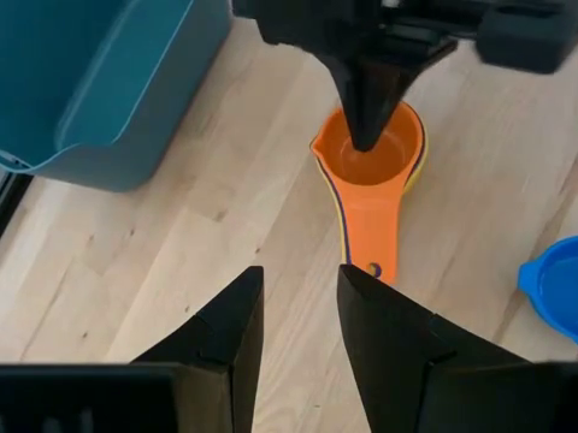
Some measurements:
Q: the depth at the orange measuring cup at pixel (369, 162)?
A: 31.0 cm.
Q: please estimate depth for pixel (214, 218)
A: 36.1 cm.
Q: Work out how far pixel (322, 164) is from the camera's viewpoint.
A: 28.4 cm.
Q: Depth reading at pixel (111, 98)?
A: 43.3 cm.
